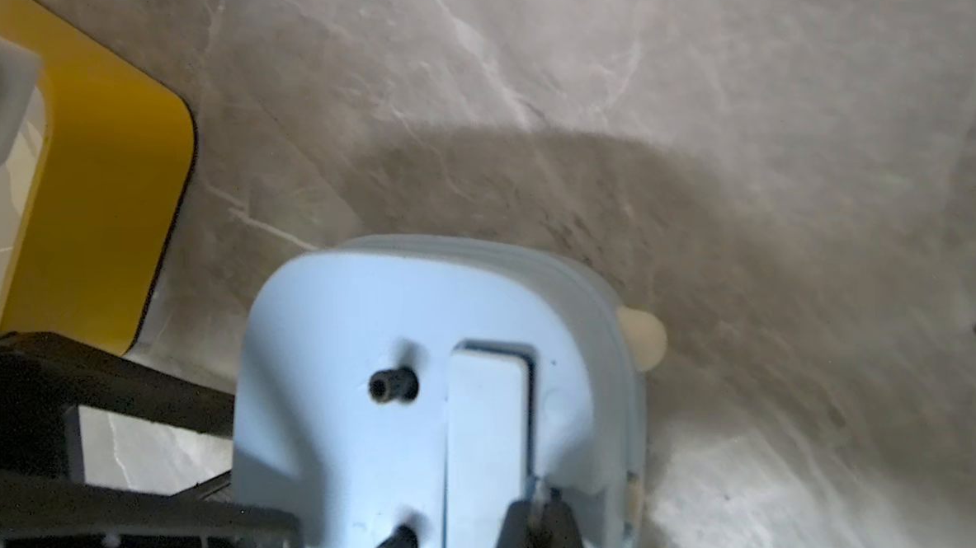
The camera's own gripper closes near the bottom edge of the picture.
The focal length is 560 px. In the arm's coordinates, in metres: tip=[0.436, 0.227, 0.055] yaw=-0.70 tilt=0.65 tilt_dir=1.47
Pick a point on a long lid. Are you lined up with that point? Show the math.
Long lid: at (488, 452)
Where the gripper would land, going straight down: (607, 450)
Gap right in the picture ≈ -0.009 m
Gap up in the picture ≈ 0.011 m
Picture right, in the arm's axes = (cos(yaw), sin(yaw)) = (cos(-0.70), sin(-0.70)) = (0.765, -0.644)
Picture up, in the arm's axes = (-sin(yaw), cos(yaw)) = (0.644, 0.765)
Move = gap right × picture right + gap up × picture up = -0.009 × (0.765, -0.644) + 0.011 × (0.644, 0.765) = (0.000, 0.014) m
Target = tip + move = (0.436, 0.227) + (0.000, 0.014) = (0.436, 0.241) m
Distance to move = √(0.000² + 0.014²) = 0.014 m
Lined up (within 0.02 m)? 0.014 < 0.02, so yes
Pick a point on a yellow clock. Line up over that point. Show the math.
Yellow clock: at (86, 152)
Where the gripper would land, going straight down: (607, 450)
Gap right in the picture ≈ -0.148 m
Gap up in the picture ≈ 0.072 m
Picture right, in the arm's axes = (cos(yaw), sin(yaw)) = (cos(-0.70), sin(-0.70)) = (0.765, -0.644)
Picture up, in the arm's axes = (-sin(yaw), cos(yaw)) = (0.644, 0.765)
Move = gap right × picture right + gap up × picture up = -0.148 × (0.765, -0.644) + 0.072 × (0.644, 0.765) = (-0.067, 0.150) m
Target = tip + move = (0.436, 0.227) + (-0.067, 0.150) = (0.369, 0.377) m
Distance to move = √((-0.067)² + 0.150²) = 0.164 m
Already lined up (within 0.02 m)? 0.164 ≥ 0.02, so no
